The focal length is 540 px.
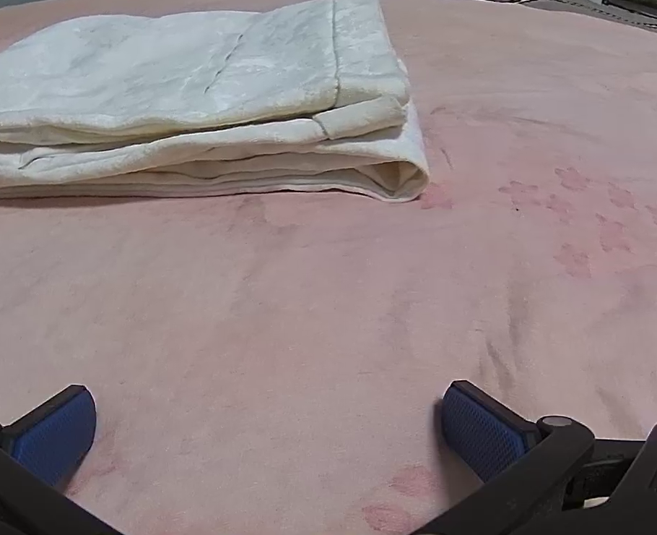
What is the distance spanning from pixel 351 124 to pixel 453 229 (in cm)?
6.1

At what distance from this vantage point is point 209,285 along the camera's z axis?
0.600 feet

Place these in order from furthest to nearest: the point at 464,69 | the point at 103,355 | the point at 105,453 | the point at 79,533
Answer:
the point at 464,69 → the point at 103,355 → the point at 105,453 → the point at 79,533

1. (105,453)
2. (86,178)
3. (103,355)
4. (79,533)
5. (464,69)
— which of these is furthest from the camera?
(464,69)

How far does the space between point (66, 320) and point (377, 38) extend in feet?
0.729

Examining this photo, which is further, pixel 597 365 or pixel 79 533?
pixel 597 365

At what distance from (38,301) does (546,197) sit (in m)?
0.220

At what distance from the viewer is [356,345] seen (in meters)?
0.164

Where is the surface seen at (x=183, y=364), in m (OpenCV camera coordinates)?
(-0.043, 0.029, 0.156)

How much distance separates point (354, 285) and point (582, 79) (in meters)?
0.328

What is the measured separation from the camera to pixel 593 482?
0.285 ft

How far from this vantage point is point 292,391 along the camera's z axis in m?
0.149

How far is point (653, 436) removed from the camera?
0.274 feet

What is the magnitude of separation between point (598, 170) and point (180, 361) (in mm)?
234

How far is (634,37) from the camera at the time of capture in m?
0.543

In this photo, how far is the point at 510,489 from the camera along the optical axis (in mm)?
73

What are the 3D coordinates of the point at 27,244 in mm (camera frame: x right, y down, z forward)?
(-123, -10, 198)

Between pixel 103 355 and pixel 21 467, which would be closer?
pixel 21 467

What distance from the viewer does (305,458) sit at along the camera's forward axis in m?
0.132

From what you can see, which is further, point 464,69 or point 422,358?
point 464,69

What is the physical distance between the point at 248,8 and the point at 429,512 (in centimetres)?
53.1

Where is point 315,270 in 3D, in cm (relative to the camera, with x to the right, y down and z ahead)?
(-0.5, 0.1, 19.1)

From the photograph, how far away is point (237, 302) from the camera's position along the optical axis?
0.177m
